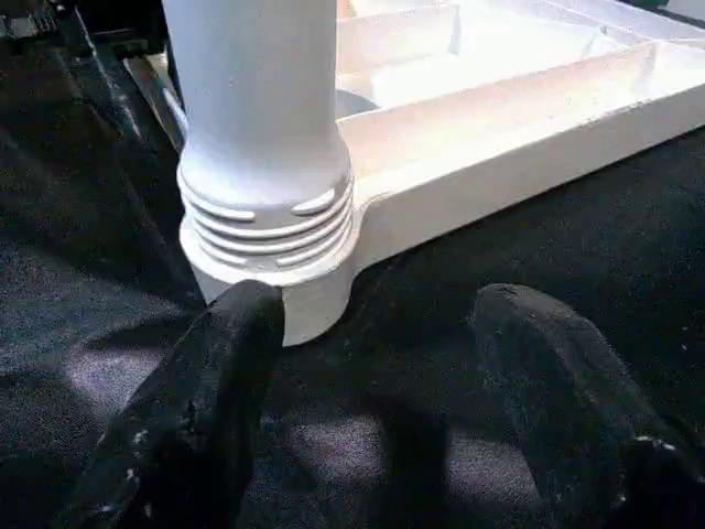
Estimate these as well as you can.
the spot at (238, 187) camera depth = 0.124 metres
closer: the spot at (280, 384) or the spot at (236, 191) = The spot at (236, 191)
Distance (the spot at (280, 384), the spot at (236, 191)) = 0.074 metres
